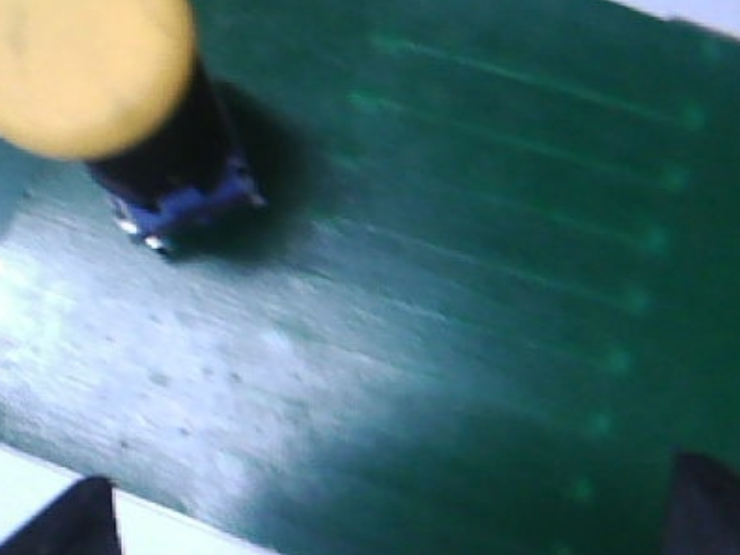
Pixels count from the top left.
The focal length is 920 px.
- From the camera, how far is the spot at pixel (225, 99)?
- 22.0 centimeters.
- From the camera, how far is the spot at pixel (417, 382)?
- 20.9 centimeters.
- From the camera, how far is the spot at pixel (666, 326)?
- 21.0 centimeters.
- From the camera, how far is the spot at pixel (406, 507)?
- 20.5 centimeters.
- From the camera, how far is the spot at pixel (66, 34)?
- 13.5 centimeters.
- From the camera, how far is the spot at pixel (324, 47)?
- 22.2 centimeters.
